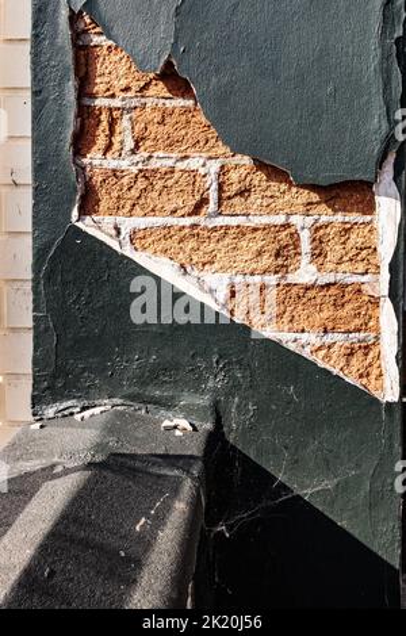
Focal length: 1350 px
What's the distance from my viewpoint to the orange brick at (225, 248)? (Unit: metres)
1.79 m
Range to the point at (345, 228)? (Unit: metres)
1.78 m
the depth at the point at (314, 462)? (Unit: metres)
1.81 m
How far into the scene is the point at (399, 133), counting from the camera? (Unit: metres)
1.75 m
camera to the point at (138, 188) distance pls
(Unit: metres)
1.79 m
